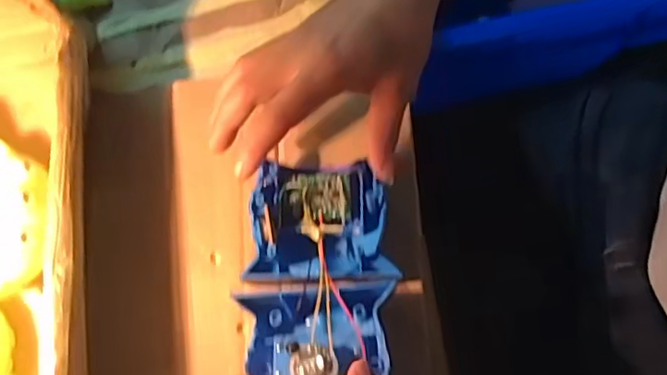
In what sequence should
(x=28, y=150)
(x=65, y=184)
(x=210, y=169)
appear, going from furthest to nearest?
(x=28, y=150) → (x=210, y=169) → (x=65, y=184)

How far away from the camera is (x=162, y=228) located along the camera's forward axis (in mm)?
400

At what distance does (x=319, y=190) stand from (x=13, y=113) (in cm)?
24.9

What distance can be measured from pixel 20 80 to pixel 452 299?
16.27 inches

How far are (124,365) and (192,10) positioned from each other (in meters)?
0.26

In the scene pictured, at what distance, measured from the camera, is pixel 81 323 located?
12.81 inches

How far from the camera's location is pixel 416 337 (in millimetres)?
381

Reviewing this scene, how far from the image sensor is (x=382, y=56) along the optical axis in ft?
1.01

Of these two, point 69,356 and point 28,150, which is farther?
point 28,150

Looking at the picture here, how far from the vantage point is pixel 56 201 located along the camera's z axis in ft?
1.15

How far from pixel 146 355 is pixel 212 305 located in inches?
2.09

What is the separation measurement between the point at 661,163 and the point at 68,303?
16.65 inches

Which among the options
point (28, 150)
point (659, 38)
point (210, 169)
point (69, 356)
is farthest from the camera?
point (659, 38)

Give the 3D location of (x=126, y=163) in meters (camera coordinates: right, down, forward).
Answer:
(-0.142, -0.016, 0.405)

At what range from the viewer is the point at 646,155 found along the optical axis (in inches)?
18.32

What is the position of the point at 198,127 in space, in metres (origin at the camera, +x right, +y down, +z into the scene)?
(-0.091, -0.040, 0.400)

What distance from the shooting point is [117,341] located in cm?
36.7

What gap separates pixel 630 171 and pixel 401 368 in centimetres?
24.8

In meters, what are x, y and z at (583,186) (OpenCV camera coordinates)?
(0.208, 0.000, 0.501)

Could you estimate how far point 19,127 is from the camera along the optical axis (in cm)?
44.1

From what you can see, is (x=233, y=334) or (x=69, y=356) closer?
(x=69, y=356)

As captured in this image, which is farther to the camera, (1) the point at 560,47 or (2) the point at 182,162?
(1) the point at 560,47

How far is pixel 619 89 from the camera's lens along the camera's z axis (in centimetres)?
51.7
